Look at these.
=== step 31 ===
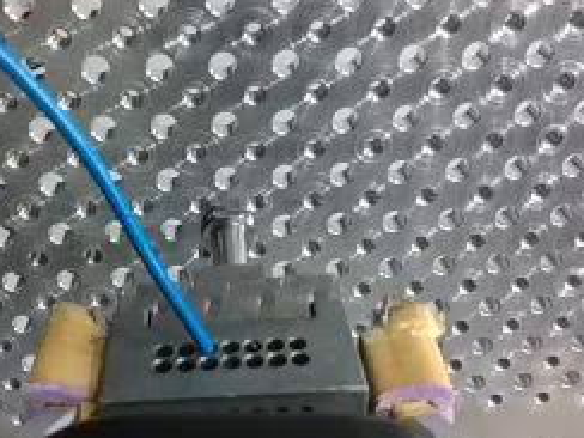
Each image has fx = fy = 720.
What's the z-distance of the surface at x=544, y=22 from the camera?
From the viewpoint of this photo, the surface at x=544, y=22 is 230 millimeters away.
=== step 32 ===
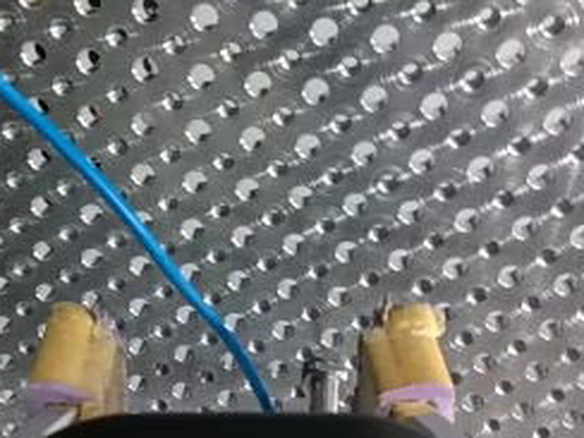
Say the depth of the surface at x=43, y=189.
The surface at x=43, y=189 sits 272 millimeters from the camera.
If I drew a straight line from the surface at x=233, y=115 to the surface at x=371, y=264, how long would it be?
The surface at x=371, y=264 lies at a distance from the surface at x=233, y=115 of about 77 millimeters.
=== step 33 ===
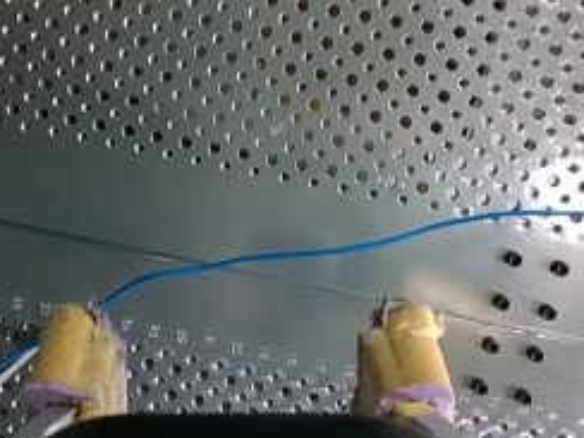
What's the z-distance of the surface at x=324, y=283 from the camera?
Judging by eye, the surface at x=324, y=283 is 495 millimeters from the camera.
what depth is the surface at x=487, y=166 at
From the viewpoint of this photo, the surface at x=487, y=166 is 482 millimeters away.
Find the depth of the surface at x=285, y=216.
In this image, the depth of the surface at x=285, y=216 is roughly 488 millimeters.
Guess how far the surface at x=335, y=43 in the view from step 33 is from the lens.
The camera sees the surface at x=335, y=43 in the view from step 33 at a depth of 468 millimeters.
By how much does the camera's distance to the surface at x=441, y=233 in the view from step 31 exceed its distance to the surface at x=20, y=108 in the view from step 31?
From the camera, the surface at x=441, y=233 in the view from step 31 is more distant than the surface at x=20, y=108 in the view from step 31 by 40 millimeters.
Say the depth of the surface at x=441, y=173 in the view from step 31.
The range from the camera to the surface at x=441, y=173 in the view from step 31 is 253 millimeters.
